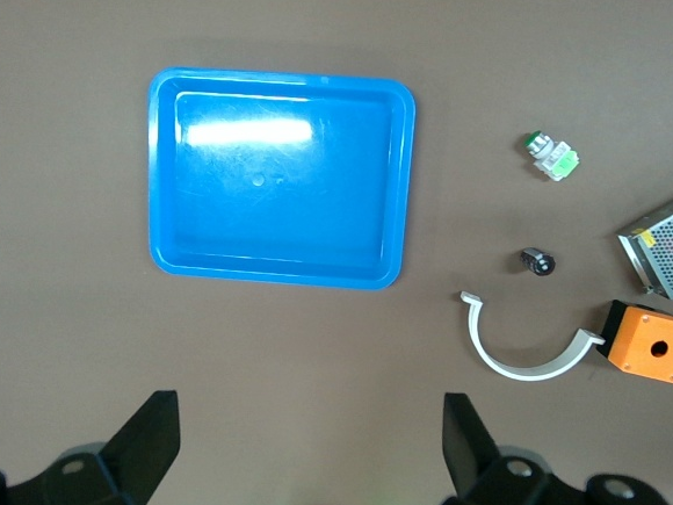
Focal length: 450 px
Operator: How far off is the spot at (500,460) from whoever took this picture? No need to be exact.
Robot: Around 4 in.
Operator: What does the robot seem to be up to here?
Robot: It's hard to say for sure, but it may be getting ready to pick up one of the items on the surface.
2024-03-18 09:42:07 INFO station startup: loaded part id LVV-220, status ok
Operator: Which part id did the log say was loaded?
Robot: The log says part id LVV-220 was loaded.
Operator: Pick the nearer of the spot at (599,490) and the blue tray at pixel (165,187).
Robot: The spot at (599,490).
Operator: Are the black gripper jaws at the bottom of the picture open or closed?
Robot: The gripper is open, with its two jaws spread well apart.
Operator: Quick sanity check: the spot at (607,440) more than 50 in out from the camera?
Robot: Nope.
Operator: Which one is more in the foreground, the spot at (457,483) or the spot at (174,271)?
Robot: The spot at (457,483).
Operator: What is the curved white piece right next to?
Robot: The orange and black object
